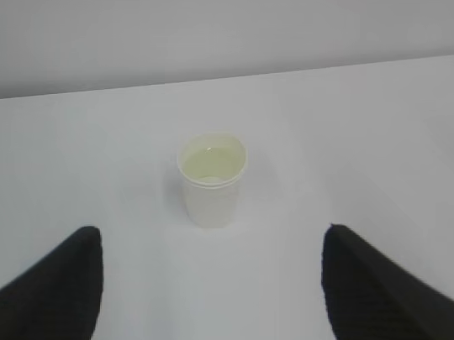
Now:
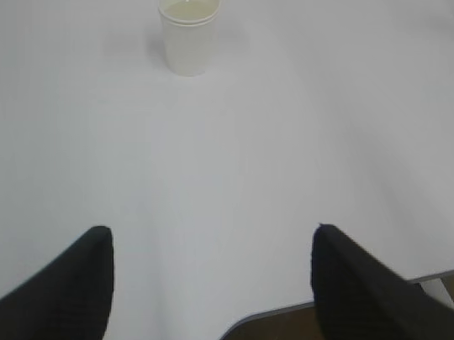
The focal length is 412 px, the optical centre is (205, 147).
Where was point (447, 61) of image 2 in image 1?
out of view
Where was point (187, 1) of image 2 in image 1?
[209, 149]
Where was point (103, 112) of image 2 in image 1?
[112, 286]
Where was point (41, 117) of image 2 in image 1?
hidden
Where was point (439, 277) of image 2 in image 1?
out of view
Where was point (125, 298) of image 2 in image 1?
out of view
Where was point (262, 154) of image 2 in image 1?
out of view
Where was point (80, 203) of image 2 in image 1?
out of view
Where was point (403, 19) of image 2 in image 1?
out of view
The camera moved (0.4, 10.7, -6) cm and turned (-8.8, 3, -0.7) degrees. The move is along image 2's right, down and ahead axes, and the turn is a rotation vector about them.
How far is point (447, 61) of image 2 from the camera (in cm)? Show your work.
Match in image 1: out of view, so can't triangulate
Depth ≈ 54.0 cm
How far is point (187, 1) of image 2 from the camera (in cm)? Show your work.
Match in image 1: (209, 149)
Lens distortion: small
With the camera's turn undone = (209, 149) rotated by (8.8, -3, 0.7) degrees = (188, 85)
Parallax in y = 85 − 1 = 84 px
Pixels from centre = 85 − 147 = -62 px
Depth = (focal length × move down − pixels from centre × move ahead) / parallax = (412 × 10.7 − (-62) × (-6)) / 84 = (4408.4 − 372) / 84 = 4036.4 / 84 = 48.1 cm
